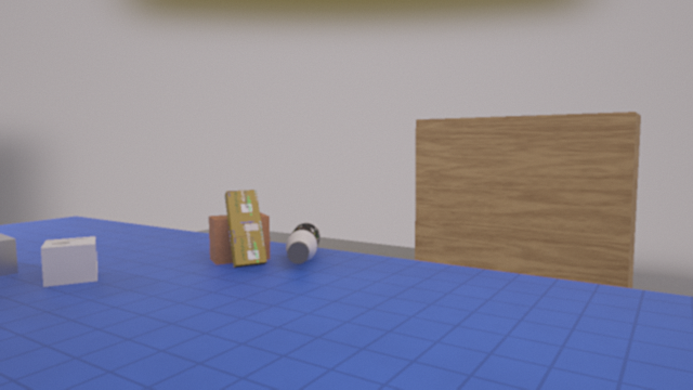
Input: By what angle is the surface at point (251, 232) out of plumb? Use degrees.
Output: 25
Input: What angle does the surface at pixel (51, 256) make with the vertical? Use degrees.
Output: 0
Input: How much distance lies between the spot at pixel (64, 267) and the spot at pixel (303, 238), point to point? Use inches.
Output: 12.2
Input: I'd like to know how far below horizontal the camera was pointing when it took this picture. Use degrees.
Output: 6
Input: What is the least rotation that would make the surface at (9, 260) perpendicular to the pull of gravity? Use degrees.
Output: 90
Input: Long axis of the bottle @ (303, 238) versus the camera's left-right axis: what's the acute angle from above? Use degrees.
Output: 89
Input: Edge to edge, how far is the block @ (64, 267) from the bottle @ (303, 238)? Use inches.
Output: 9.7
